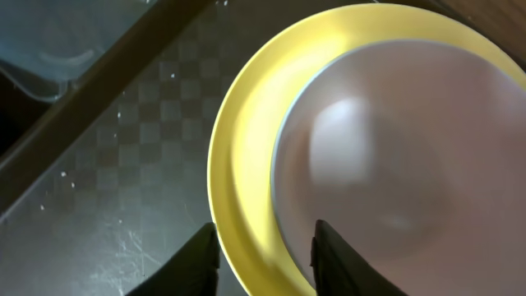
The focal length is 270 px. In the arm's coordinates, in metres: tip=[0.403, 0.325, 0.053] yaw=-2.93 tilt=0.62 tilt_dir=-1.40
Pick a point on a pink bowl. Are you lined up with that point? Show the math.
Pink bowl: pixel (394, 164)
Where the gripper would land if lowered vertically: (258, 228)
Error right in the image ≈ 0.073 m
Error up in the image ≈ 0.034 m
Image right, in the arm's axes = (cos(yaw), sin(yaw)) = (cos(-2.93), sin(-2.93)) = (-0.978, -0.210)
Image up, in the arm's axes = (-sin(yaw), cos(yaw)) = (0.210, -0.978)
Move = error right · image right + error up · image up = 0.073 · (-0.978, -0.210) + 0.034 · (0.210, -0.978) = (-0.064, -0.049) m
New position = tip + move = (0.403, 0.325) + (-0.064, -0.049) = (0.339, 0.276) m
Distance to move = √((-0.064)² + (-0.049)²) = 0.081 m
Lined up (within 0.02 m)? 0.081 ≥ 0.02, so no
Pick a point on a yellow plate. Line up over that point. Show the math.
Yellow plate: pixel (246, 164)
Where the gripper would land if lowered vertically: (258, 228)
Error right in the image ≈ -0.007 m
Error up in the image ≈ 0.034 m
Image right, in the arm's axes = (cos(yaw), sin(yaw)) = (cos(-2.93), sin(-2.93)) = (-0.978, -0.210)
Image up, in the arm's axes = (-sin(yaw), cos(yaw)) = (0.210, -0.978)
Move = error right · image right + error up · image up = -0.007 · (-0.978, -0.210) + 0.034 · (0.210, -0.978) = (0.014, -0.032) m
New position = tip + move = (0.403, 0.325) + (0.014, -0.032) = (0.417, 0.293) m
Distance to move = √(0.014² + (-0.032)²) = 0.035 m
Already lined up (within 0.02 m)? 0.035 ≥ 0.02, so no
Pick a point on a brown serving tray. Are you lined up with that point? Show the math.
Brown serving tray: pixel (123, 164)
Where the gripper would land if lowered vertically: (258, 228)
Error right in the image ≈ -0.078 m
Error up in the image ≈ 0.035 m
Image right, in the arm's axes = (cos(yaw), sin(yaw)) = (cos(-2.93), sin(-2.93)) = (-0.978, -0.210)
Image up, in the arm's axes = (-sin(yaw), cos(yaw)) = (0.210, -0.978)
Move = error right · image right + error up · image up = -0.078 · (-0.978, -0.210) + 0.035 · (0.210, -0.978) = (0.084, -0.018) m
New position = tip + move = (0.403, 0.325) + (0.084, -0.018) = (0.487, 0.307) m
Distance to move = √(0.084² + (-0.018)²) = 0.086 m
Lined up (within 0.02 m)? 0.086 ≥ 0.02, so no
